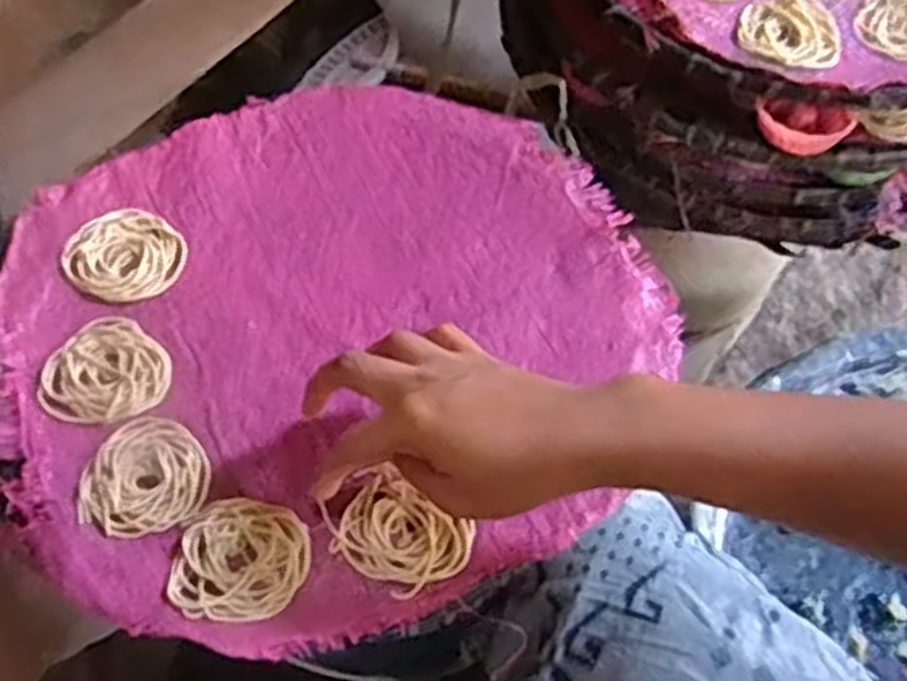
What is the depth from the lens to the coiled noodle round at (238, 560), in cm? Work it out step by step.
Edge pixels: (172, 561), (312, 560)
Actual size parallel to the image plane ≈ 7.1 cm
Size in the image = √((312 − 172)² + (561 − 560)²) = 140 px
Focal length ≈ 940 px
Distance = focal length × actual size / size in the image = 940 × 7.1 / 140 = 47.7 cm
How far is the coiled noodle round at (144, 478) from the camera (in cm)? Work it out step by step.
Edge pixels: (79, 481), (211, 480)
Actual size parallel to the image plane ≈ 7.1 cm
Size in the image = √((211 − 79)² + (481 − 480)²) = 132 px
Distance = focal length × actual size / size in the image = 940 × 7.1 / 132 = 50.6 cm
